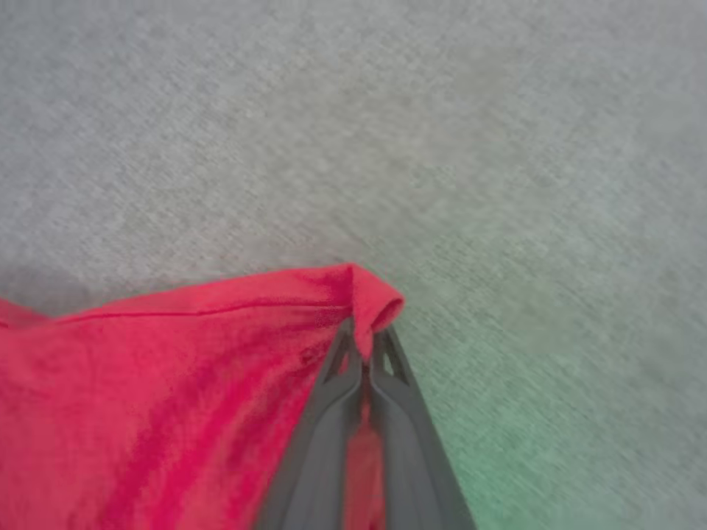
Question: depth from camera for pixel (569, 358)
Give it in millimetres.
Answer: Looks like 105 mm.

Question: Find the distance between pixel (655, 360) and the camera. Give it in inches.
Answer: About 4.2 in.

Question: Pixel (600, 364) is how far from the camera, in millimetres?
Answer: Around 105 mm.

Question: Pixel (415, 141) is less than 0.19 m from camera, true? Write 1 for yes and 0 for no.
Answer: 1

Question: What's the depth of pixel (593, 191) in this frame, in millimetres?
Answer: It's about 111 mm away.

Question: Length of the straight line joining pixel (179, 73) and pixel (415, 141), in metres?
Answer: roughly 0.074 m

